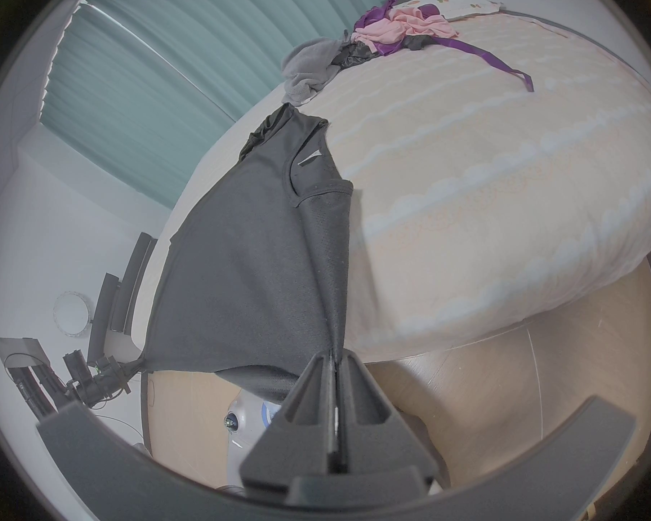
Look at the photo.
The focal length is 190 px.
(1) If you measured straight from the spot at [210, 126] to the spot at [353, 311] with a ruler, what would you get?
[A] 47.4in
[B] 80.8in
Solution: B
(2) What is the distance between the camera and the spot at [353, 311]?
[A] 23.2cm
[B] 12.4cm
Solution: B
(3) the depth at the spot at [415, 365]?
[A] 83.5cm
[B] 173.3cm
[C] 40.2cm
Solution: C
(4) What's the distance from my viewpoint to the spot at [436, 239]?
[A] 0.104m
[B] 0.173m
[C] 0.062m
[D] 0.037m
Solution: A
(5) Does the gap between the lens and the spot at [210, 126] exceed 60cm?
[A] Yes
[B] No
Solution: A
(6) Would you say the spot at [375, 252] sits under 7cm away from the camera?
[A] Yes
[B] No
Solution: B
